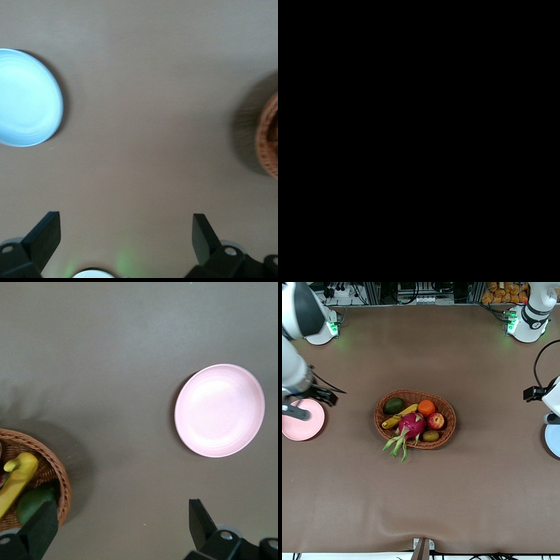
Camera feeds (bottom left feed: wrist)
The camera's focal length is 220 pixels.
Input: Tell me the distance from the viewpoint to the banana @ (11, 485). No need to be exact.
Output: 41 cm
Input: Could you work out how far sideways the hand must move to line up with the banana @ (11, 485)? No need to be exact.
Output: 22 cm left
